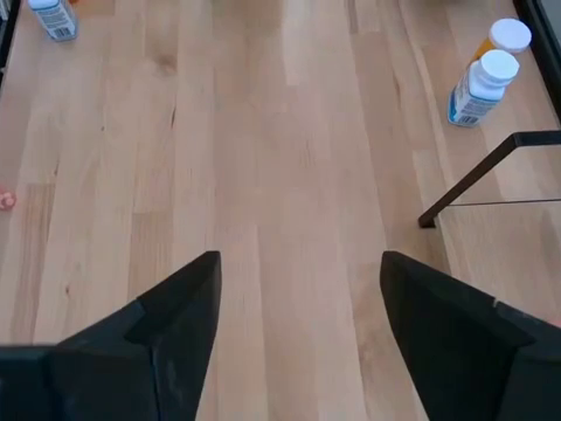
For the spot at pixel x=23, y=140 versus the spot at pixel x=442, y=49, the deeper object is the spot at pixel x=442, y=49.
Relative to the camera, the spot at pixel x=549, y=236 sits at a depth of 383 mm.
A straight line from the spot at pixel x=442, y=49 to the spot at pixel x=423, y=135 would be 143 mm long.
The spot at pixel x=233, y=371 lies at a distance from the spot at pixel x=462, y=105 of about 390 mm.
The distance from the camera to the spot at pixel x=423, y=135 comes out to 473 mm.
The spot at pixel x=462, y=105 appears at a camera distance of 450 mm.
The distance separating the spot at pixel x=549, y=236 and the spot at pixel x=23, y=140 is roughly 599 mm.
